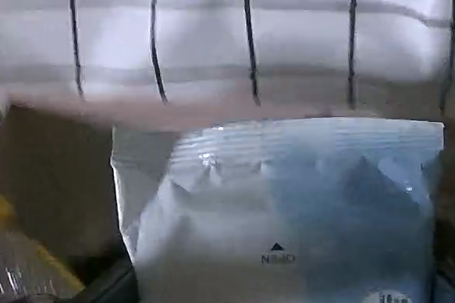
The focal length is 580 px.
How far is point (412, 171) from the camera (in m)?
0.131
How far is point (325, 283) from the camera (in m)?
0.120
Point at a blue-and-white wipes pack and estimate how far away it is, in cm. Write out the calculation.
Pixel: (279, 245)
Edges: (138, 280), (429, 284)
Span in the image = sqrt((429 - 138)^2 + (284 - 280)^2) = 291 px
True span: about 6.4 cm
Distance from the camera = focal length * true span / span in the image = 580 * 6.4 / 291 = 12.8 cm
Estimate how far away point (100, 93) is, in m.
0.290
